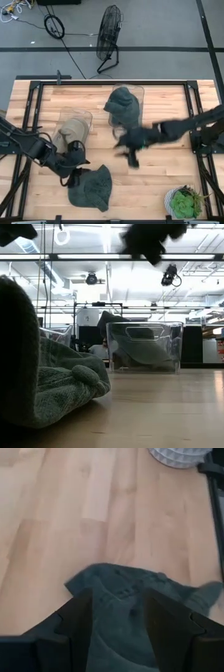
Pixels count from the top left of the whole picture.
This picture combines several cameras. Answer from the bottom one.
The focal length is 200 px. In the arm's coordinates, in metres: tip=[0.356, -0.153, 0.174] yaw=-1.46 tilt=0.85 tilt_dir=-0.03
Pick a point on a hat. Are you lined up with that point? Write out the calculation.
Hat: pixel (133, 604)
Going straight down, the gripper lands at: (87, 640)
Error right in the picture ≈ 0.050 m
Error up in the picture ≈ 0.038 m
Picture right, in the arm's axes = (cos(yaw), sin(yaw)) = (cos(-1.46), sin(-1.46)) = (0.111, -0.994)
Picture up, in the arm's axes = (-sin(yaw), cos(yaw)) = (0.994, 0.111)
Move = error right * picture right + error up * picture up = 0.050 * (0.111, -0.994) + 0.038 * (0.994, 0.111) = (0.043, -0.045) m
Goal = tip + move = (0.356, -0.153) + (0.043, -0.045) = (0.399, -0.198) m
Distance to move = sqrt(0.043^2 + (-0.045)^2) = 0.062 m
Lined up (within 0.02 m)? 0.062 >= 0.02, so no
